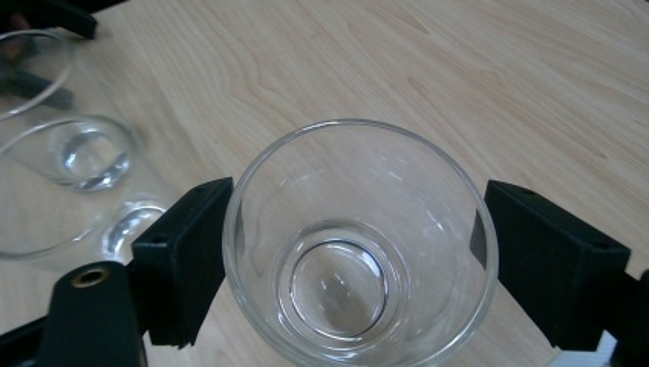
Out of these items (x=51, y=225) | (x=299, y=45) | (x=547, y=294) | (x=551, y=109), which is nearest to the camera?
(x=547, y=294)

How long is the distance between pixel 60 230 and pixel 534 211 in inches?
10.88

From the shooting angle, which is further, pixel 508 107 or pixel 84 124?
pixel 508 107

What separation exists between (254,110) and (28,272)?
0.188 meters

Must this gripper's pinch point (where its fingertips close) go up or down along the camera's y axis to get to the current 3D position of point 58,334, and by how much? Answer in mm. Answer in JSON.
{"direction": "down", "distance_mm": 17}

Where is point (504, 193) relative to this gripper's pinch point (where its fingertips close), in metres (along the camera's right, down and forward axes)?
(0.038, -0.004, -0.025)

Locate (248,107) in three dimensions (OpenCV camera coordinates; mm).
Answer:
(-62, -62, 274)

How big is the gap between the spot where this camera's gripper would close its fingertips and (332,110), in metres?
0.169

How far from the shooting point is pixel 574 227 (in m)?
0.071

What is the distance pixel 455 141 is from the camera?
248 millimetres

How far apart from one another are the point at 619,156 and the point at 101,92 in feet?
1.367

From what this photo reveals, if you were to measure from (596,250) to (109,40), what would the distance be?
0.407 metres

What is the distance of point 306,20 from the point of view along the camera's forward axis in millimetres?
329

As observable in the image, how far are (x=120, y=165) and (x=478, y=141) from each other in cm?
26.8

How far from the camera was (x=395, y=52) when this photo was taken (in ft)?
0.982

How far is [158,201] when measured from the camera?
23.2 centimetres

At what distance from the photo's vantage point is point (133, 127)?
0.271 meters

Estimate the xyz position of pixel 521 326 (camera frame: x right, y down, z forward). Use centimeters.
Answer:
(11.0, 8.0, 18.3)

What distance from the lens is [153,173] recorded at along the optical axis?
0.809ft

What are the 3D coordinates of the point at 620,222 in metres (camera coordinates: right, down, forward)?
(0.189, 0.025, 0.211)

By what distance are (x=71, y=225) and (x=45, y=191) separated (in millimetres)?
41

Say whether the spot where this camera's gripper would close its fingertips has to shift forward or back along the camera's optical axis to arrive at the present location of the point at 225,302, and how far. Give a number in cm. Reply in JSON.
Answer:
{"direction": "forward", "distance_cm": 8.5}

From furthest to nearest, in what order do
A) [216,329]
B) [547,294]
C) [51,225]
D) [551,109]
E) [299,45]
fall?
[299,45] → [551,109] → [51,225] → [216,329] → [547,294]

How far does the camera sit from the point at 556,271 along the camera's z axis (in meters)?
0.071

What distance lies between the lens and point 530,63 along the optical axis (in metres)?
0.285

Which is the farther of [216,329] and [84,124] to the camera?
[84,124]

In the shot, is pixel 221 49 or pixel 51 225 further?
pixel 221 49
